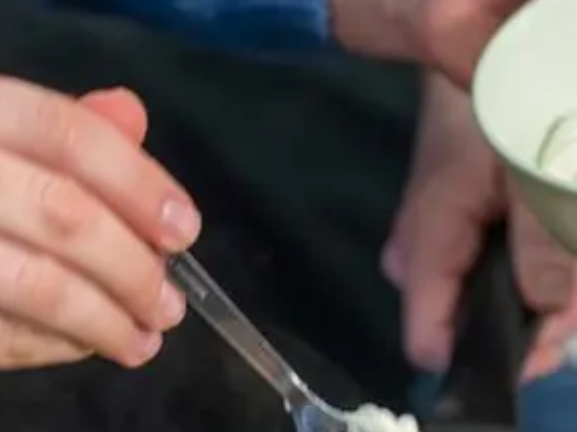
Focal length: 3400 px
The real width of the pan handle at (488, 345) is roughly 1.0 inches.
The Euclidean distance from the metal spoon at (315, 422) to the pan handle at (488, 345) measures 7.4 inches.
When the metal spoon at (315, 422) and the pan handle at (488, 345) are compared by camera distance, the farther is the pan handle.
